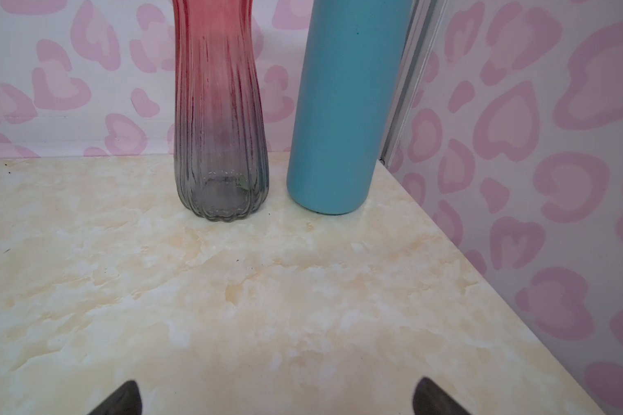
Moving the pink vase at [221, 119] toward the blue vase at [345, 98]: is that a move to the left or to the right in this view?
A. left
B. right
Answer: B. right
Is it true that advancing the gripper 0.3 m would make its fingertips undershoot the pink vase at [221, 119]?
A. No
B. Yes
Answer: A. No
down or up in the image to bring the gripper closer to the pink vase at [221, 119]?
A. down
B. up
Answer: B. up
